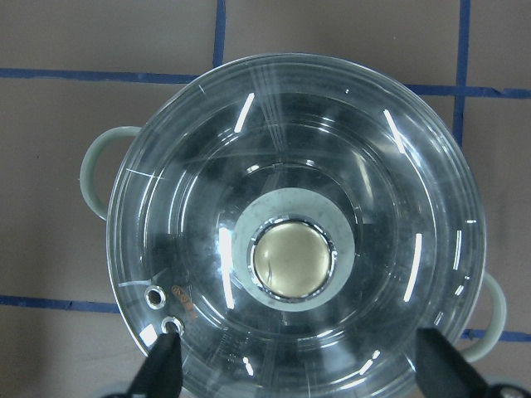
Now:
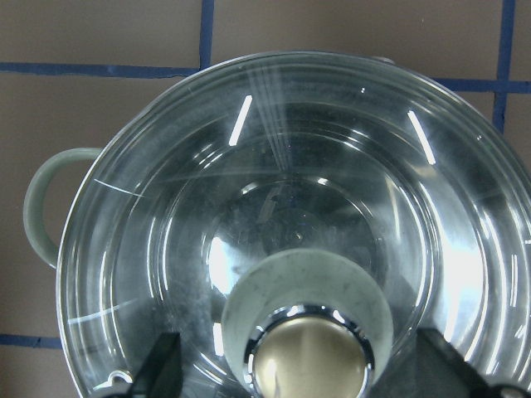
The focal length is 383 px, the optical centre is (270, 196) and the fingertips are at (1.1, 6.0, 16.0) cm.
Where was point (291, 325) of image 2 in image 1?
[279, 229]
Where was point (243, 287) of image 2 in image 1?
[247, 215]
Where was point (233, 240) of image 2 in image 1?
[239, 210]
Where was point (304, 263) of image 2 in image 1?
[291, 197]
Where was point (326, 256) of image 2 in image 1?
[307, 192]
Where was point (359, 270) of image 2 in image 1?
[330, 202]
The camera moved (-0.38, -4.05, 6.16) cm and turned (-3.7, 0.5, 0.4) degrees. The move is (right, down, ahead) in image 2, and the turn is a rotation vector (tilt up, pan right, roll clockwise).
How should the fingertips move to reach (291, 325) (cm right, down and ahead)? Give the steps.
Match in image 1: (279, 229)
Lens distortion: small
Without the rotation = (279, 229) rotated by (3.7, -0.5, -0.4) degrees = (276, 204)
Disparity in y = 204 - 325 = -121 px
Pixels from centre = 204 - 196 = 8 px
Depth = (focal length * move down - pixels from centre * move ahead) / disparity = (383 * (-4.05) - 8 * 6.16) / (-121) = (-1551.15 - 49.28) / (-121) = -1600.43 / (-121) = 13.2 cm
Right of the camera = (x - centre x) * depth / focal length = (291 - 270) * 13.2 / 383 = 0.7 cm
Down from the camera = (y - centre y) * depth / focal length = (325 - 196) * 13.2 / 383 = 4.4 cm
From the fingertips = (right, down, depth) - fingertips = (0.7, 4.4, 13.2) - (1.1, 6.0, 16.0) = (-0.4, -1.6, -2.8) cm
Between the fingers? maybe
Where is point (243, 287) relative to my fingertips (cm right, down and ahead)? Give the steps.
Match in image 1: (247, 215)
Lens distortion: small
Without the rotation = (247, 215) rotated by (3.7, -0.5, -0.4) degrees = (244, 190)
Disparity in y = 190 - 287 = -97 px
Pixels from centre = 190 - 196 = -6 px
Depth = (focal length * move down - pixels from centre * move ahead) / disparity = (383 * (-4.05) - (-6) * 6.16) / (-97) = (-1551.15 - (-36.96)) / (-97) = -1514.19 / (-97) = 15.6 cm
Right of the camera = (x - centre x) * depth / focal length = (243 - 270) * 15.6 / 383 = -1.1 cm
Down from the camera = (y - centre y) * depth / focal length = (287 - 196) * 15.6 / 383 = 3.7 cm
From the fingertips = (right, down, depth) - fingertips = (-1.1, 3.7, 15.6) - (1.1, 6.0, 16.0) = (-2.2, -2.3, -0.4) cm
Between the fingers? no
